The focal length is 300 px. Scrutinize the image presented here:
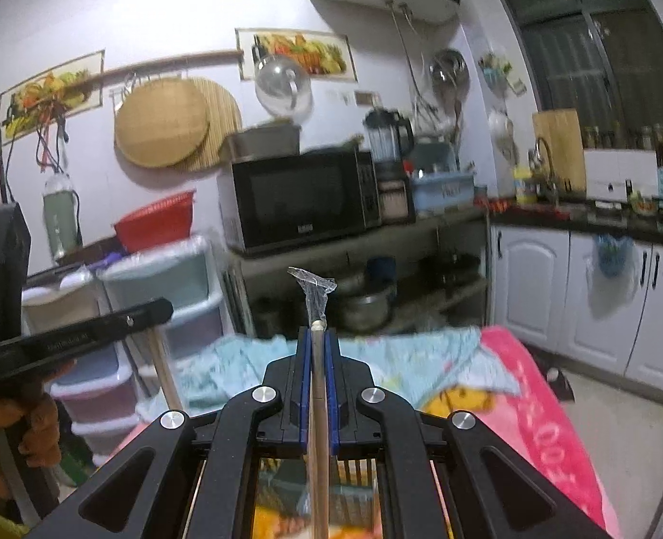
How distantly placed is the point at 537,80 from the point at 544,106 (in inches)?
6.94

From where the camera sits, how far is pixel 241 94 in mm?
1021

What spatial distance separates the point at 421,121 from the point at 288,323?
1.277m

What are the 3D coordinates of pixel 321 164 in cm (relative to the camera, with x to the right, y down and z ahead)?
(-2.8, -31.2, 83.5)

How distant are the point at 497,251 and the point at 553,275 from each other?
0.324 m

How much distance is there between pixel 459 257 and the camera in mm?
1413

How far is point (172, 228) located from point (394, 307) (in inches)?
34.92

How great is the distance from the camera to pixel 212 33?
0.889 meters

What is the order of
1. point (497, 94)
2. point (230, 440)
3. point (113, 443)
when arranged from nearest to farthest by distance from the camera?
point (230, 440)
point (113, 443)
point (497, 94)

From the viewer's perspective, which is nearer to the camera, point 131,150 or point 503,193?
point 131,150

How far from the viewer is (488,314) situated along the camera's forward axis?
1398 millimetres

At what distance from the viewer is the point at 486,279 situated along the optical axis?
1.338 m

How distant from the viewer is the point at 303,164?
31.98 inches

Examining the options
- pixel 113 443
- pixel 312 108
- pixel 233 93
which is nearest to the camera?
pixel 113 443

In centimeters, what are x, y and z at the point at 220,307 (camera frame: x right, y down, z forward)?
(-33.8, 11.8, 84.5)

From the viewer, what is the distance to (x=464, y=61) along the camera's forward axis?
4.062 ft

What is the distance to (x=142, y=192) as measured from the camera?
0.909m

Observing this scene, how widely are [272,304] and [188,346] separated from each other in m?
0.404

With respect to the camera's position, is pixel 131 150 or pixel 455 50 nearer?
pixel 131 150

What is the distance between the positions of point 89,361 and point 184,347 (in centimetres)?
34.2

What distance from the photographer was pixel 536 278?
1.121 metres

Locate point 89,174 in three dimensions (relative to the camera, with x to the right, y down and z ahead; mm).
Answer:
(-914, -358, 787)

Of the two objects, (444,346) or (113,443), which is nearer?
(444,346)
